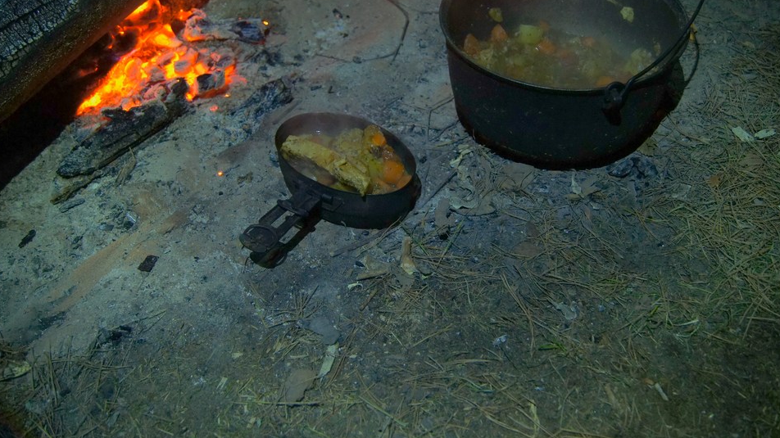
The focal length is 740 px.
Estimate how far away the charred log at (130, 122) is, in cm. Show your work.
Endpoints: (56, 171), (187, 86)
Real size ≈ 19.7 cm
Size in pixels = √((187 − 56)² + (171 − 86)²) = 156 px
Distance from the camera = focal length × real size ÷ size in pixels = 740 × 19.7 ÷ 156 = 93.4 cm
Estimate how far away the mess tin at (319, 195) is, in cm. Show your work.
Endpoints: (240, 242), (413, 155)
Real size ≈ 21.6 cm
Size in pixels = √((413 − 240)² + (242 − 155)²) = 194 px
Distance from the camera = focal length × real size ÷ size in pixels = 740 × 21.6 ÷ 194 = 82.4 cm
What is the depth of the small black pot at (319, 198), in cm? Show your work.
Endpoints: (240, 240), (413, 155)
Real size ≈ 21.7 cm
Size in pixels = √((413 − 240)² + (240 − 155)²) = 193 px
Distance from the camera = focal length × real size ÷ size in pixels = 740 × 21.7 ÷ 193 = 83.2 cm
